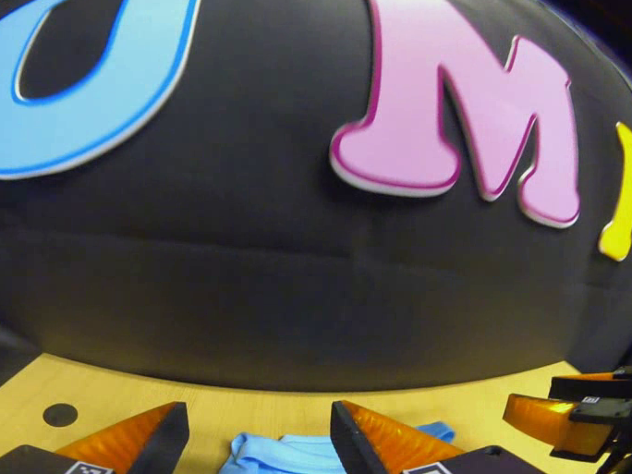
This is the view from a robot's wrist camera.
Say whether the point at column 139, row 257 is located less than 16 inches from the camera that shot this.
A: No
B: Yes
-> B
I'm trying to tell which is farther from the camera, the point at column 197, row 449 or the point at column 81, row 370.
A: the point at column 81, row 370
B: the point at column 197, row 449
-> A
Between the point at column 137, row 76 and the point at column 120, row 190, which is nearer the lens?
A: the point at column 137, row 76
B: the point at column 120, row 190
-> A
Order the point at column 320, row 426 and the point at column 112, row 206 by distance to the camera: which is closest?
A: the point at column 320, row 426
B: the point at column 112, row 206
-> B
